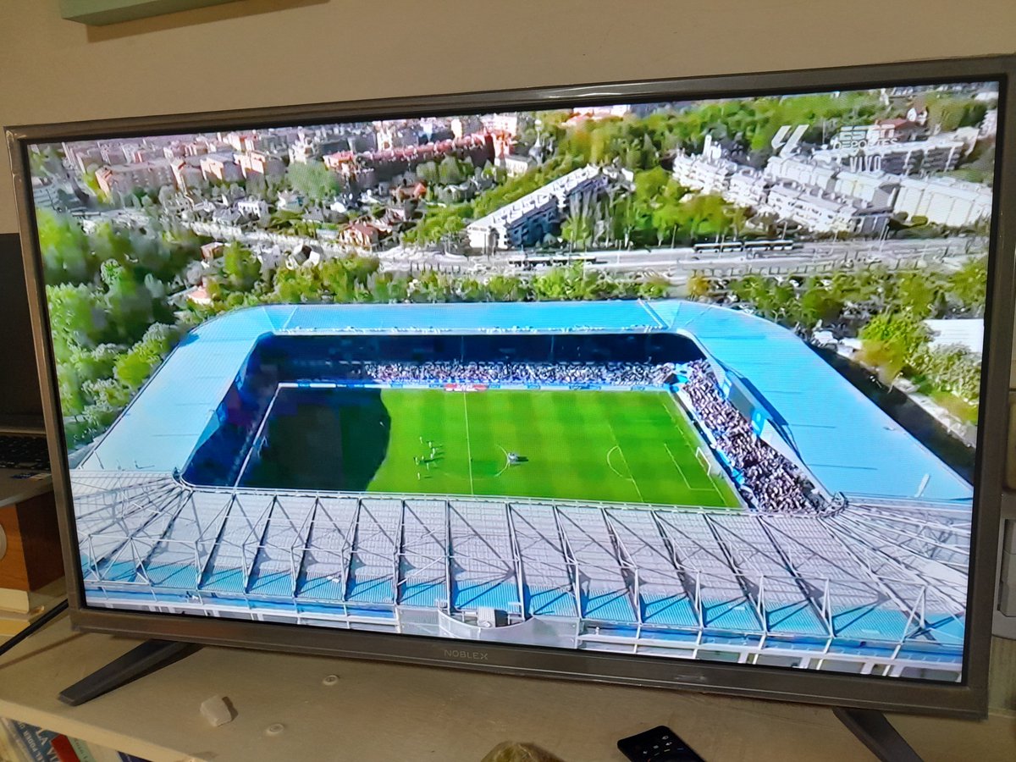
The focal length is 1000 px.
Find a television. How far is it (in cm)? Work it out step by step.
Location: (548, 378)
Edge pixels: (42, 364), (1002, 392)
Size in pixels = √((1002 − 42)² + (392 − 364)²) = 960 px
True size ≈ 69.8 cm
Distance from the camera = focal length × true size / size in pixels = 1000 × 69.8 / 960 = 72.7 cm
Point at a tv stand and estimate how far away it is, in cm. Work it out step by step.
Location: (127, 670)
Edge pixels: (60, 699), (194, 643)
Size in pixels = √((194 − 60)² + (699 − 643)²) = 145 px
True size ≈ 12.2 cm
Distance from the camera = focal length × true size / size in pixels = 1000 × 12.2 / 145 = 84.1 cm
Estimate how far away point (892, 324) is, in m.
0.671
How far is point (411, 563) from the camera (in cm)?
77.4
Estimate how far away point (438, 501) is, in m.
0.763
